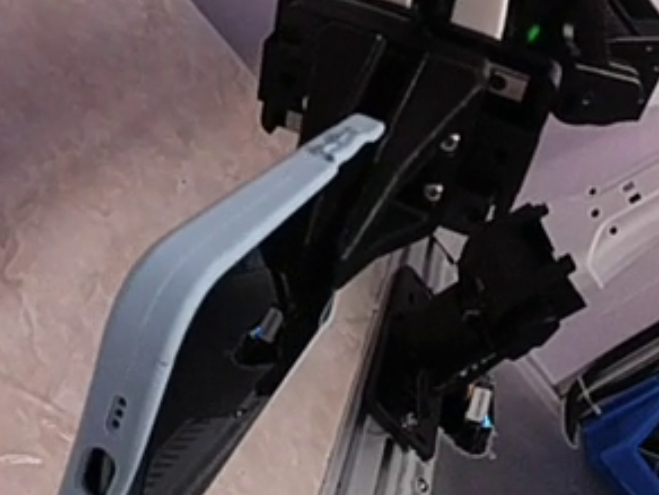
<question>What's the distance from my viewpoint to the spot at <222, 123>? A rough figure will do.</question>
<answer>60 cm</answer>
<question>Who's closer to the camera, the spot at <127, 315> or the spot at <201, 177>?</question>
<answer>the spot at <127, 315></answer>
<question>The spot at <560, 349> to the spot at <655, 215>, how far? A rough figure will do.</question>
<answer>35 cm</answer>
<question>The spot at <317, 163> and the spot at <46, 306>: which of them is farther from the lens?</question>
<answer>the spot at <46, 306></answer>
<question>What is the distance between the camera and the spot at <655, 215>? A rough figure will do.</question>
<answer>52 cm</answer>
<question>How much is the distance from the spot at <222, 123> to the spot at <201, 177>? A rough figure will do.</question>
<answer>8 cm</answer>
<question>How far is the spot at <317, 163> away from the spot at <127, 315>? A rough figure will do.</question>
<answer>8 cm</answer>
